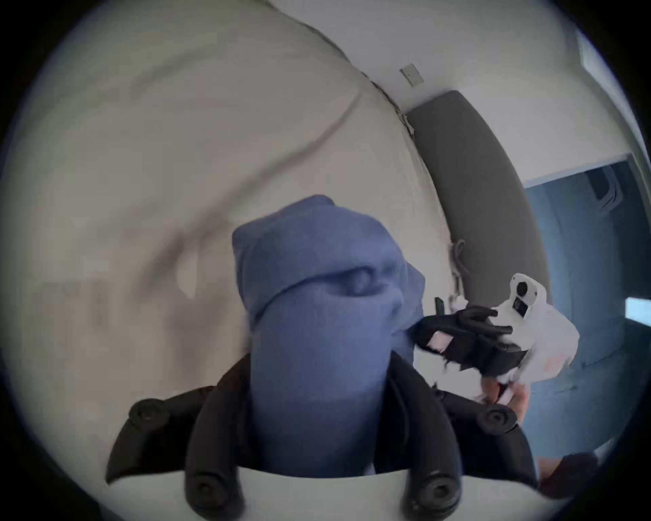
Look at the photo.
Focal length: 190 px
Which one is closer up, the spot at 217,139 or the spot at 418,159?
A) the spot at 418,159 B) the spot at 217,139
B)
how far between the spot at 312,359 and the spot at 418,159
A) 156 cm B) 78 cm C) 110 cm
C)
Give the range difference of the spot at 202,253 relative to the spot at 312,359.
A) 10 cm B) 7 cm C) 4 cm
B)
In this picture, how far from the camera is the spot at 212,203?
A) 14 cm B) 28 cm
A)
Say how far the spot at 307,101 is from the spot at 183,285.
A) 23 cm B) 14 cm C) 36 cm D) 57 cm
C)
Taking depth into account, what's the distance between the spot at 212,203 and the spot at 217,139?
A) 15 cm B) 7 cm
B)
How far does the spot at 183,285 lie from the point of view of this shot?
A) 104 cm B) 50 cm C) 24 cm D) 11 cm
D)
